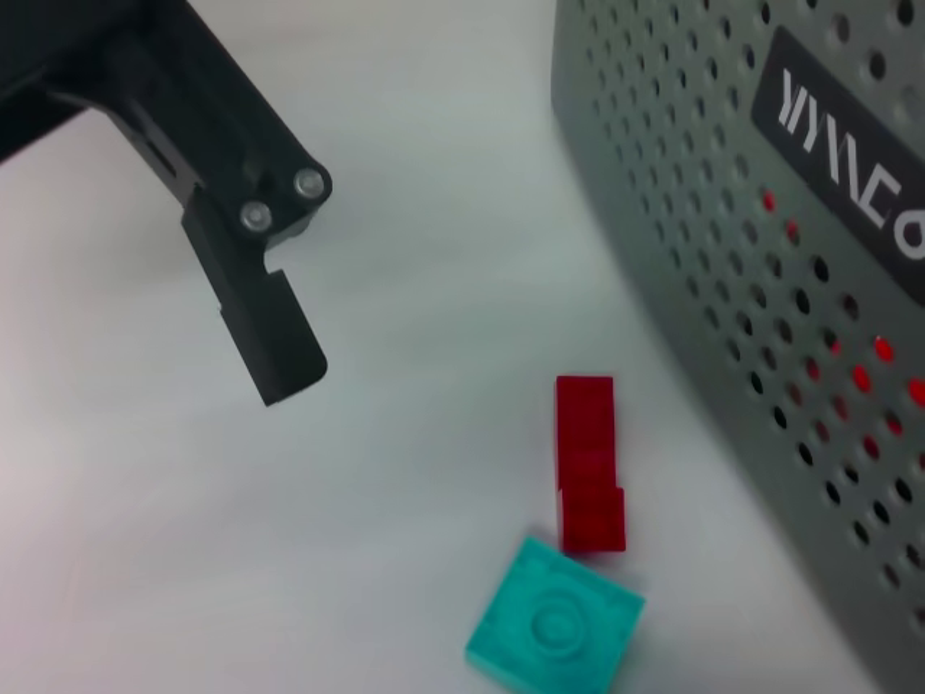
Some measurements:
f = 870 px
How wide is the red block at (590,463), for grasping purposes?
1.5 centimetres
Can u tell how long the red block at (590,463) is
4.9 centimetres
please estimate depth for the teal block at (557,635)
20.3 centimetres
